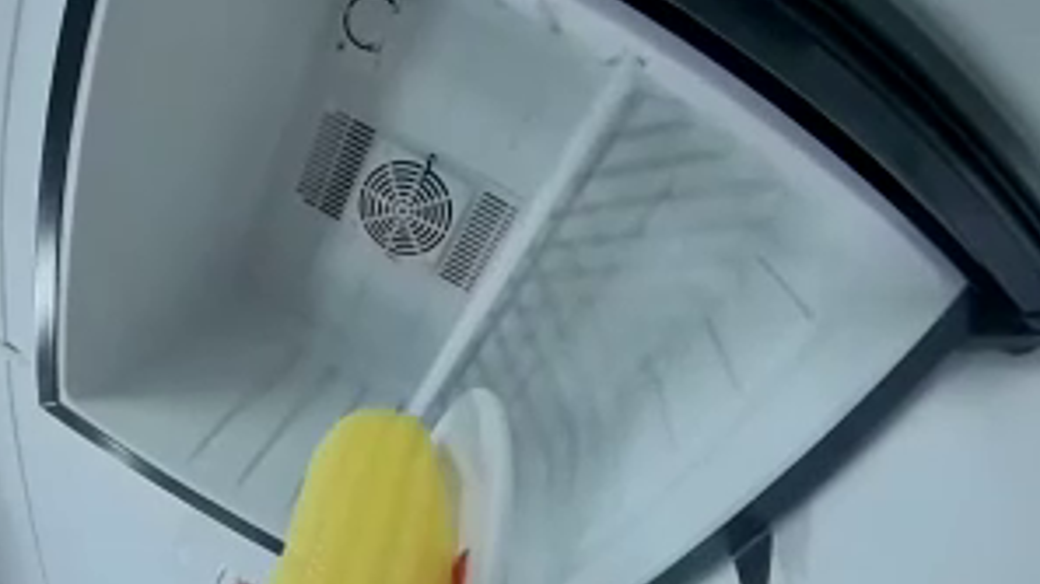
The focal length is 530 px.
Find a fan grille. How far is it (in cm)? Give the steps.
Position in the image: (404, 211)
Edge pixels: (404, 162), (404, 257)
Size in the image = 257 - 162 = 95 px
True size ≈ 8.1 cm
Depth = focal length · true size / size in the image = 530 · 8.1 / 95 = 45.2 cm
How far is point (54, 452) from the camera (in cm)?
149.6
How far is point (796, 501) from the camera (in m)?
0.27
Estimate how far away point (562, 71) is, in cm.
36.7
